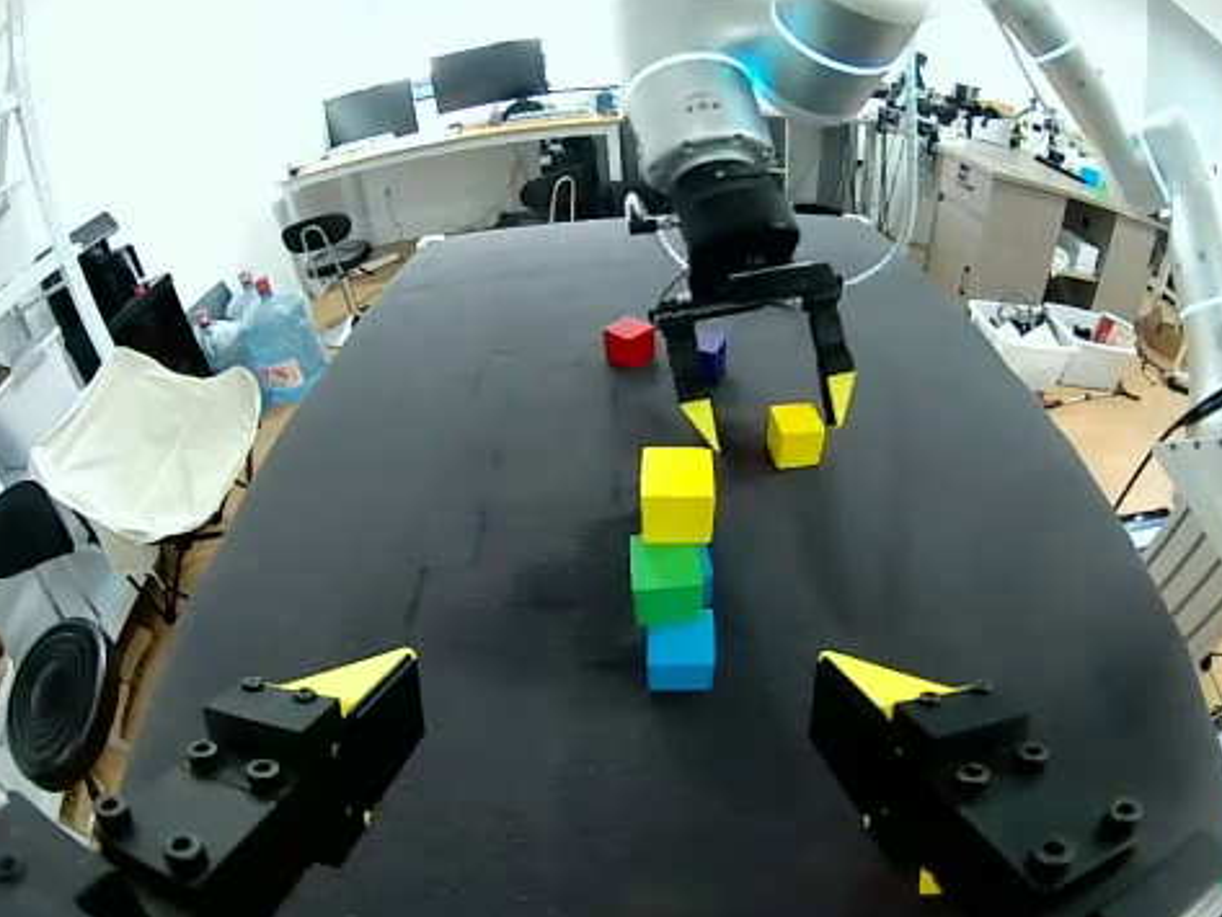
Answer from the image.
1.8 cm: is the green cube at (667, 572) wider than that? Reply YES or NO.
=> YES
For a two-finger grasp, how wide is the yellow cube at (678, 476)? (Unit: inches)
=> 1.2 in
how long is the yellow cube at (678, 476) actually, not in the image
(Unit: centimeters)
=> 4.2 cm
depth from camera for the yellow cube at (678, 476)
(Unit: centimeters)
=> 23.1 cm
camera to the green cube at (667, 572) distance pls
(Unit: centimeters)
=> 23.0 cm
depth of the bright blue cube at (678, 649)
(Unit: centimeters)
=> 23.2 cm
